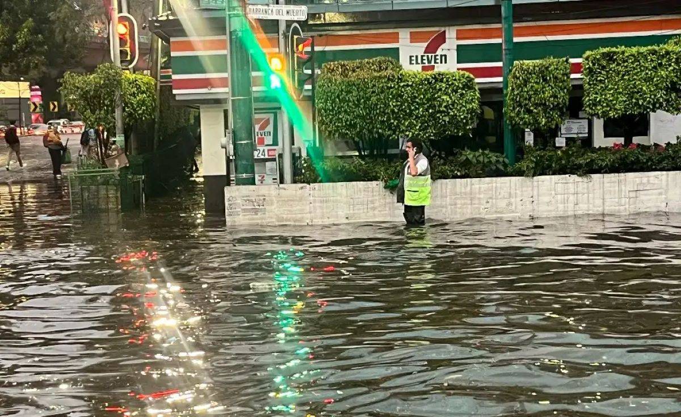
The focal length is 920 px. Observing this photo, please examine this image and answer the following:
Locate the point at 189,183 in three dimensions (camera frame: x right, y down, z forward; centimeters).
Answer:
(-460, -76, 2798)

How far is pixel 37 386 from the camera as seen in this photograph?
652cm

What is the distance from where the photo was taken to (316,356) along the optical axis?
23.0 feet

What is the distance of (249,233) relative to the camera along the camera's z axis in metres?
14.8

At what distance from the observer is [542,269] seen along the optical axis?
1057 cm

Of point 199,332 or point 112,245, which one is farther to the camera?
point 112,245

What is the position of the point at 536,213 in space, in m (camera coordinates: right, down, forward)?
(3.40, 0.09, 15.97)

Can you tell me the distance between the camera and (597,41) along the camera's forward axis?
70.3ft

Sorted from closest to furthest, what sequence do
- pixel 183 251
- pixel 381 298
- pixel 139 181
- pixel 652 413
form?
pixel 652 413 → pixel 381 298 → pixel 183 251 → pixel 139 181

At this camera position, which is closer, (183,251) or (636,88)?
(183,251)

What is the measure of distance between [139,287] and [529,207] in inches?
313

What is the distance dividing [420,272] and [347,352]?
12.0ft

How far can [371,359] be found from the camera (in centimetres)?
688

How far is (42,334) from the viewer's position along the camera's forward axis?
813 centimetres

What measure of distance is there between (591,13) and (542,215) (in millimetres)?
7330

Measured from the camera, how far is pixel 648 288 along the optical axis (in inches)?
365

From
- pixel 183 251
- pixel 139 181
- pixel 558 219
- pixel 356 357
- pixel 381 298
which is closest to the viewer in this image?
pixel 356 357

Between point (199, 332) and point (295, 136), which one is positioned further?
point (295, 136)

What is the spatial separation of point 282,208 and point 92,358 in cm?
874

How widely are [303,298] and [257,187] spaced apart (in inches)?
260

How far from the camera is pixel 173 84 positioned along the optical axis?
21578 mm

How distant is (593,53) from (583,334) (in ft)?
36.0

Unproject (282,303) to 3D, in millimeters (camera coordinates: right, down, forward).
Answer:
(-577, 945, 9117)
